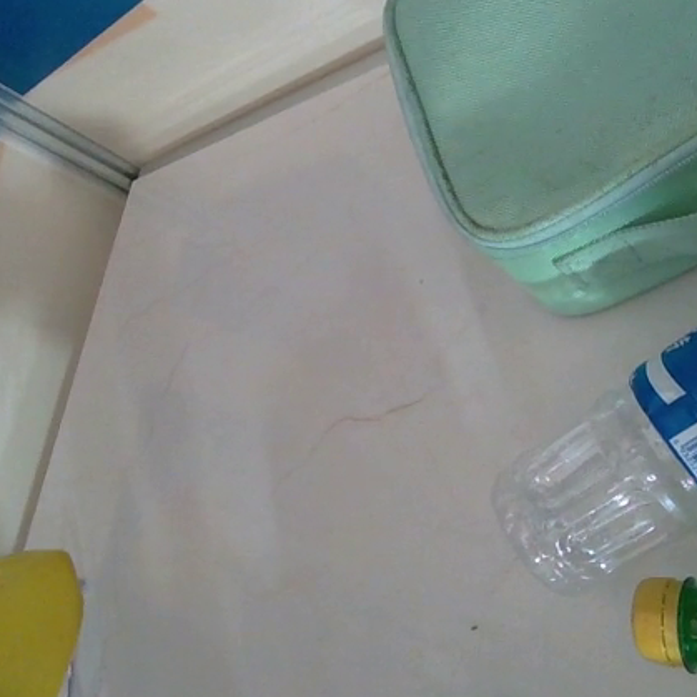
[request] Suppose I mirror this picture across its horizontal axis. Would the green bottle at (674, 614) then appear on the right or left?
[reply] Right
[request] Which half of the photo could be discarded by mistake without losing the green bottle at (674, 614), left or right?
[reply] Left
